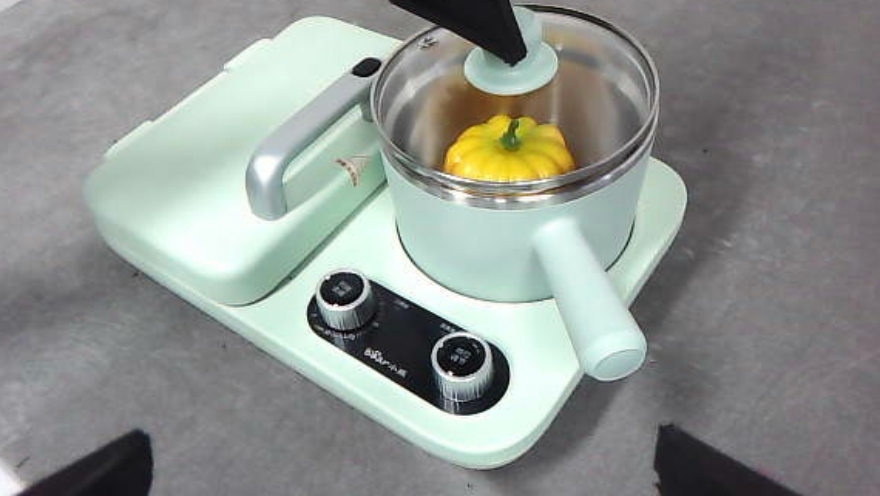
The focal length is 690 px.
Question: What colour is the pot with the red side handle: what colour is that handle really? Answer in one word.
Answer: Green

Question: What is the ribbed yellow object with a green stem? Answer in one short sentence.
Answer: It is a small pumpkin, possibly a toy one.

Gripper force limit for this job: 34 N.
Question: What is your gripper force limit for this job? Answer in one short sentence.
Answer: My gripper force limit is 34 N.

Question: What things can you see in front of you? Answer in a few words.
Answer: Pot with lid, pumpkin, cooking appliance, knobs

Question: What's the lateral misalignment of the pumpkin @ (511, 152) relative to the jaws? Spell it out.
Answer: seven centimetres to the right

